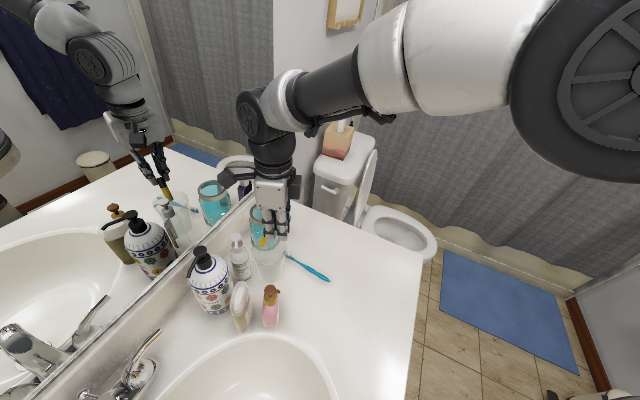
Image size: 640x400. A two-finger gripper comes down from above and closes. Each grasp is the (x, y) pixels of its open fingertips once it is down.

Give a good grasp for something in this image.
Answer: [[262, 284], [279, 309]]

